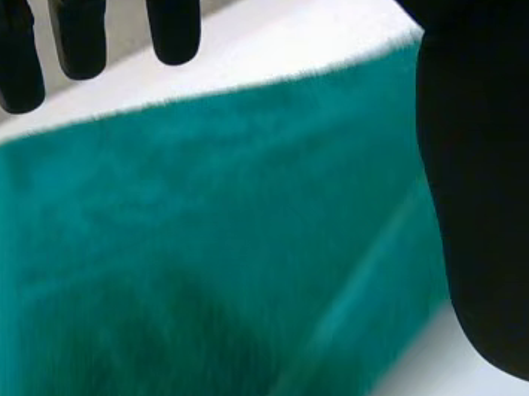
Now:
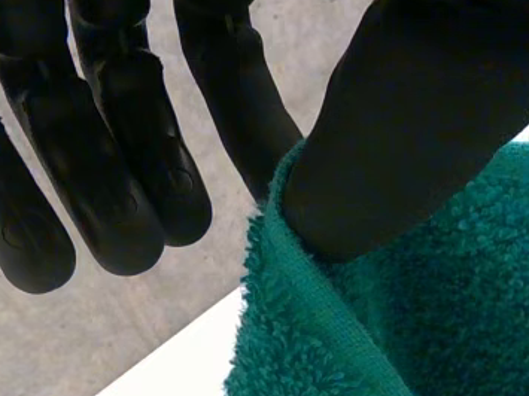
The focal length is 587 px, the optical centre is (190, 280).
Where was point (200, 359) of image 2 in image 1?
[240, 23]
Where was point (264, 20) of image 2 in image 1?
out of view
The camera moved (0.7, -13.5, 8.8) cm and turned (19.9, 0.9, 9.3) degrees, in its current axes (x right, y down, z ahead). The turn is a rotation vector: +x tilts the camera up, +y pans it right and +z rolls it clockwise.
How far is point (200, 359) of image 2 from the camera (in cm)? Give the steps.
Match in image 1: (240, 23)
Lens distortion: small
Corrected for the turn = (240, 23) rotated by (-19.9, -0.9, -9.3) degrees = (204, 237)
Shift in y = 237 - 359 = -122 px
Pixels from centre = 237 - 280 = -43 px
Depth = (focal length * move down - pixels from centre * move ahead) / shift = (587 * (-13.5) - (-43) * 8.8) / (-122) = (-7924.5 - (-378.4)) / (-122) = -7546.1 / (-122) = 61.9 cm
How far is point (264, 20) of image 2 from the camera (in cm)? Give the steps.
Match in image 1: out of view, so can't triangulate
Estimated depth: about 74.0 cm
